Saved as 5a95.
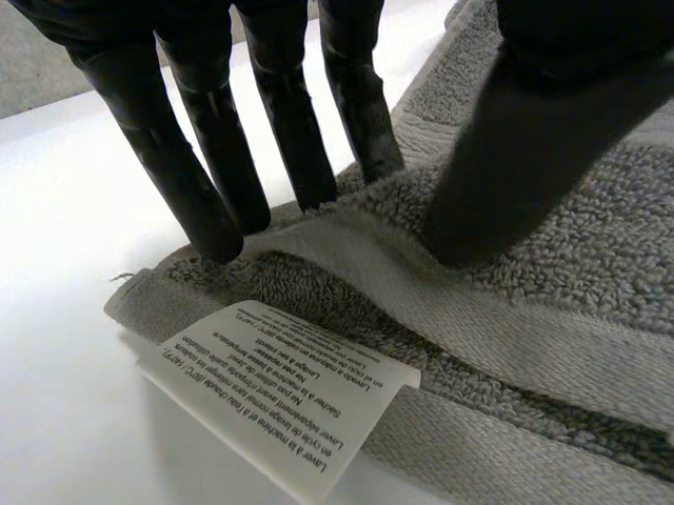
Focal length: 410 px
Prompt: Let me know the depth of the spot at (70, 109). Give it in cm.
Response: Roughly 46.4cm

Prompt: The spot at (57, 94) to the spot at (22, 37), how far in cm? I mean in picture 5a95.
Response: Roughly 6.5cm

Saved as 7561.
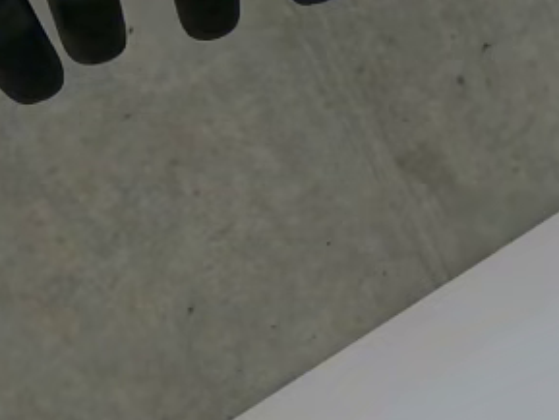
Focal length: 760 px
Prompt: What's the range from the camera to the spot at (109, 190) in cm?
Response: Roughly 62.3cm

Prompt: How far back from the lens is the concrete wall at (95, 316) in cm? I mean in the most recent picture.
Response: Roughly 62.1cm

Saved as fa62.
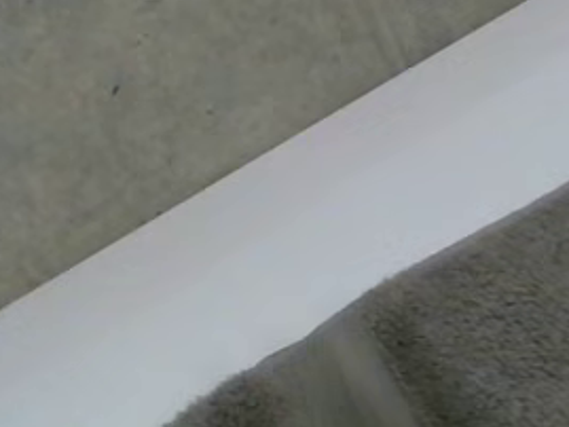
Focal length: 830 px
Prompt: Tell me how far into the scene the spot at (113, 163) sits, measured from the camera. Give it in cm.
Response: Roughly 63.5cm

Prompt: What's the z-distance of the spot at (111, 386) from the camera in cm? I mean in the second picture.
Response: Roughly 62.4cm

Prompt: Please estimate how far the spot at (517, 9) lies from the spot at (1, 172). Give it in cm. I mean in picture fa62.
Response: Roughly 42.6cm

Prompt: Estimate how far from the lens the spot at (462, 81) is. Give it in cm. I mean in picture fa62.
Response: Roughly 55.9cm

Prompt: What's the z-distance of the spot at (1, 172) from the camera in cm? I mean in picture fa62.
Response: Roughly 61.6cm

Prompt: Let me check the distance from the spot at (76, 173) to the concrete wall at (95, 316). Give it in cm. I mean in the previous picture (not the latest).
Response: Roughly 11.6cm

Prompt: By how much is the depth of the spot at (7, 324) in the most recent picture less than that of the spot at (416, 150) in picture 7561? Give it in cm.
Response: 8.9cm

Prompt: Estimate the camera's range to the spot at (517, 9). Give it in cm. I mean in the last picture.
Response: Roughly 67.2cm

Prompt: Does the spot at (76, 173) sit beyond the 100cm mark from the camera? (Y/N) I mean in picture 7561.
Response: N

